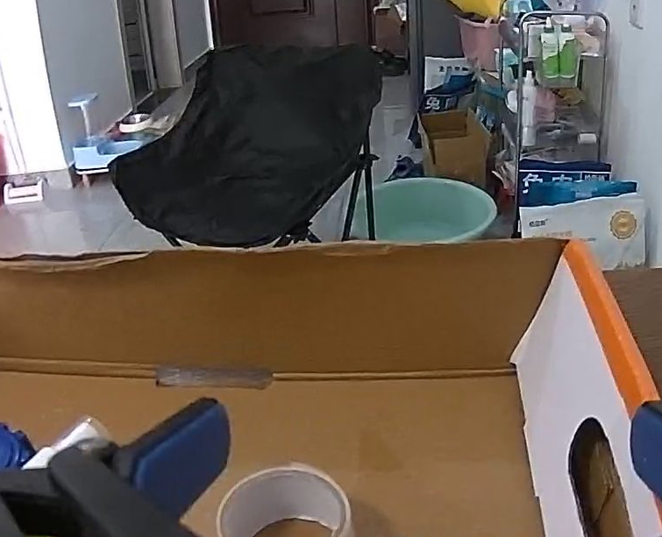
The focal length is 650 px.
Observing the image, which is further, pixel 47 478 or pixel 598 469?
pixel 598 469

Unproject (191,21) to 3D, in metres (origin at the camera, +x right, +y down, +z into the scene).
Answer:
(-0.963, -1.611, 4.041)

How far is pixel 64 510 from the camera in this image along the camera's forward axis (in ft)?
0.26

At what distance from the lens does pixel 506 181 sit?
1815mm

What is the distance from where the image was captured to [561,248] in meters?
0.25

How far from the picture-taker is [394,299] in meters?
0.27

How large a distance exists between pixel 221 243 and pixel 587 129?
1.08 m

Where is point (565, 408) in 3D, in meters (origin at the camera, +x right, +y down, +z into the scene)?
(0.083, 0.051, 0.219)

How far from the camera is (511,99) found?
183.5 cm

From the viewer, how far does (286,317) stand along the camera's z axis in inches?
11.23

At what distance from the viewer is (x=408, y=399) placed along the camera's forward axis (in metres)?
0.28

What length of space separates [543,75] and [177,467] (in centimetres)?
165.8

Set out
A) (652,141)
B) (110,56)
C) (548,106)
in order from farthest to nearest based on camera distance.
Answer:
(110,56), (548,106), (652,141)

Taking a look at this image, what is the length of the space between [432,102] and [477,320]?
230.1 centimetres

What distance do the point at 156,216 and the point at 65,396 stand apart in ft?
3.60

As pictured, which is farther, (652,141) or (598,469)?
(652,141)

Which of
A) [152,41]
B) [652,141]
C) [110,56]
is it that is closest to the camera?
[652,141]

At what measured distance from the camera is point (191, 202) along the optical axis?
54.64 inches

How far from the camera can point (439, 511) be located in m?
0.23

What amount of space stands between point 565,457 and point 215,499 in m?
0.13

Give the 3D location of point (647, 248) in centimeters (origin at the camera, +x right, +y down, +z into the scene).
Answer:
(73.8, -4.5, 140.1)

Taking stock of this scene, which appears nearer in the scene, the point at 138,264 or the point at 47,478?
the point at 47,478

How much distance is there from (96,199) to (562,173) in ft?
5.93
